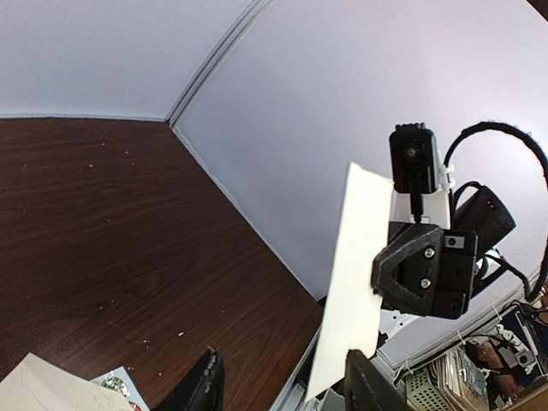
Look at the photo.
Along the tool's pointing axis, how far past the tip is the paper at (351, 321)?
3.3 cm
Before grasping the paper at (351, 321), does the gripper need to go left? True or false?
false
